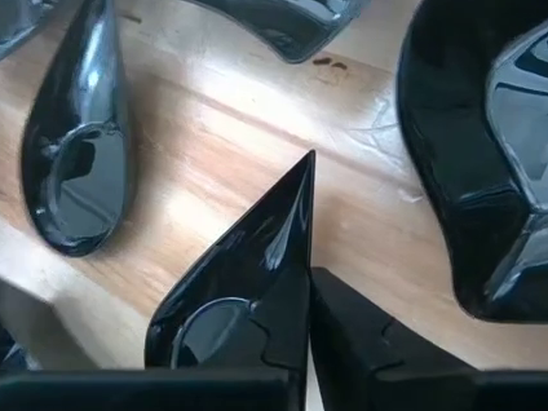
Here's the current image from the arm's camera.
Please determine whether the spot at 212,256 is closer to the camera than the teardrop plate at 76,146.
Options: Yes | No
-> Yes
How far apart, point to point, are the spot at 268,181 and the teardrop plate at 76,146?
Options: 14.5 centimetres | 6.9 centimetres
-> 6.9 centimetres
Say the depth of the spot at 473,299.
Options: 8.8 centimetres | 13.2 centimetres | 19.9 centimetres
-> 8.8 centimetres
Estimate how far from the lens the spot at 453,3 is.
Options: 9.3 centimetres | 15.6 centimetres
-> 9.3 centimetres
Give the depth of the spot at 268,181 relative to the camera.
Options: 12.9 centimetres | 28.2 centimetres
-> 12.9 centimetres
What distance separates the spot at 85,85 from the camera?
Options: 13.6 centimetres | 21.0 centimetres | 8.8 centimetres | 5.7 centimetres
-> 13.6 centimetres
